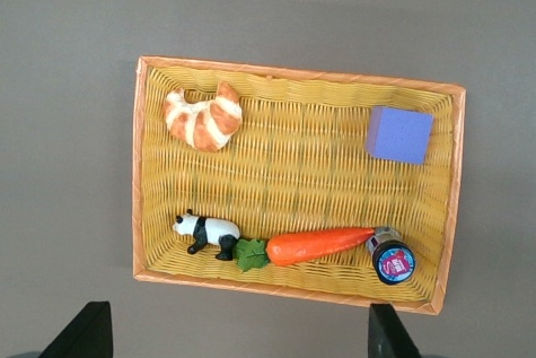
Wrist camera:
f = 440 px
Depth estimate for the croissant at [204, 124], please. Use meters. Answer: 0.547 meters
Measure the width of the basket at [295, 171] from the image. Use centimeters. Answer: 27.7 centimeters
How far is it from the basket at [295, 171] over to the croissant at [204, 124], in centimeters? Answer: 13.8 centimeters
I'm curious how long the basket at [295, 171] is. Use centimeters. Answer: 39.9 centimeters
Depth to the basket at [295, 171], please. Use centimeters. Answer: 59.3 centimeters
